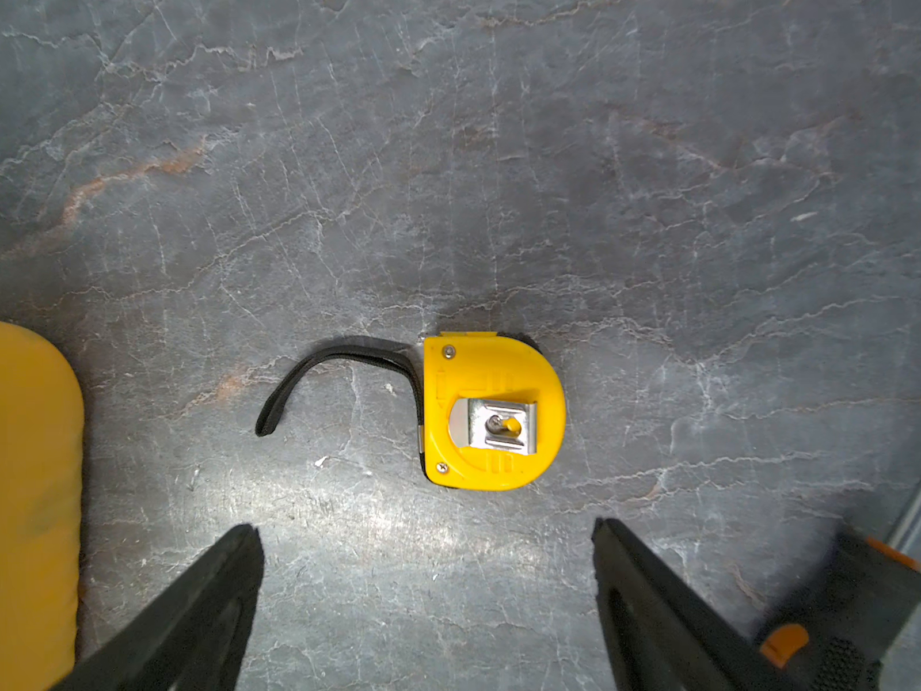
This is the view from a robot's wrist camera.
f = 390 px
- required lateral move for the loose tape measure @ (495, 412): Right.
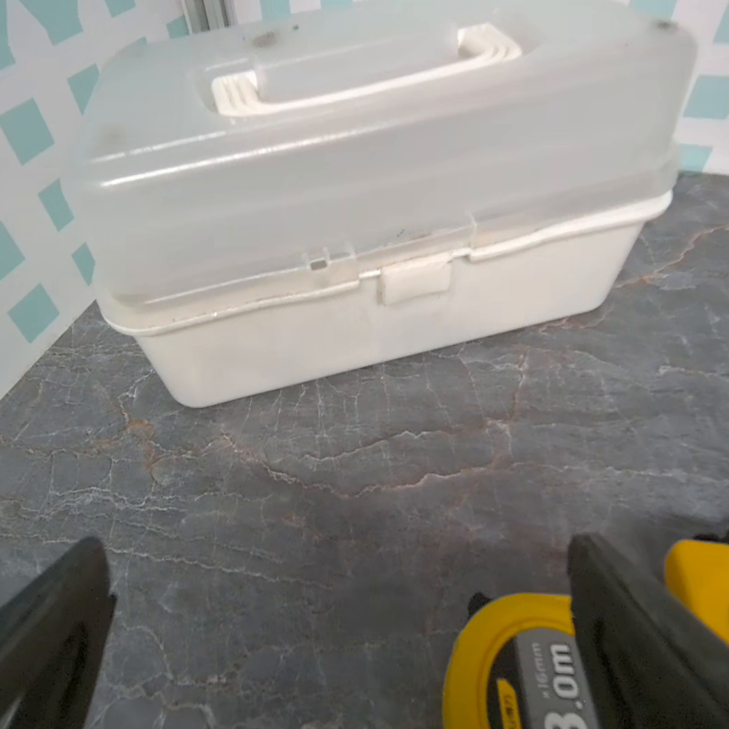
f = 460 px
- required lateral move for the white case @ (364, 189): Right.
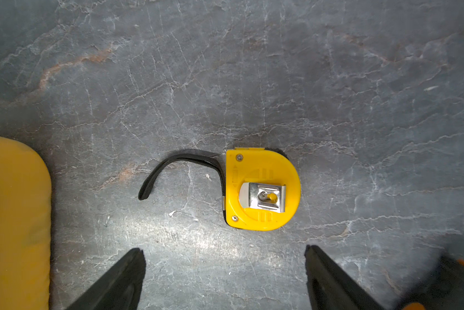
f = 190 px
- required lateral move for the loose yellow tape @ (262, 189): Right.
